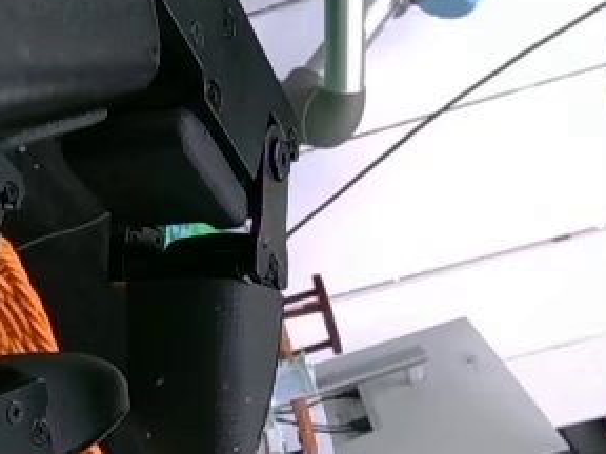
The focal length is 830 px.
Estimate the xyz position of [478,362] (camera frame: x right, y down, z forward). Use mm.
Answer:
(324, 256, 1577)

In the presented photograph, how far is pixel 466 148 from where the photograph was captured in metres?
2.073

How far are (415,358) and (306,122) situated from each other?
0.482 metres

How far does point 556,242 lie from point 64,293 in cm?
147.1

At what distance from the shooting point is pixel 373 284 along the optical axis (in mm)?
2078

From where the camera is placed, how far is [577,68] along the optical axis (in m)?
2.075

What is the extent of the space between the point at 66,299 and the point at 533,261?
1454 mm

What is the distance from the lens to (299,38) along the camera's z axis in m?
1.917

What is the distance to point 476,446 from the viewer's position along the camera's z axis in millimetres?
1355

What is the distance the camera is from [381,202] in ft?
6.785

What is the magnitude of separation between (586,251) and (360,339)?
22.95 inches

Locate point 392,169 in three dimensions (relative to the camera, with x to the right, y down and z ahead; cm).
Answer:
(21.0, -13.6, 206.6)

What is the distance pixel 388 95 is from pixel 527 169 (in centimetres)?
38.2

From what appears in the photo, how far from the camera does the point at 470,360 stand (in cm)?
158.8

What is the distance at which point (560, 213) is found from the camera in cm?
209.1

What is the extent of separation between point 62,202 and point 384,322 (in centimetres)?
137.8

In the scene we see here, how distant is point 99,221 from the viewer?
886 mm

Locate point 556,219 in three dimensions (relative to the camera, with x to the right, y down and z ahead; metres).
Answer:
(0.602, -0.012, 2.091)
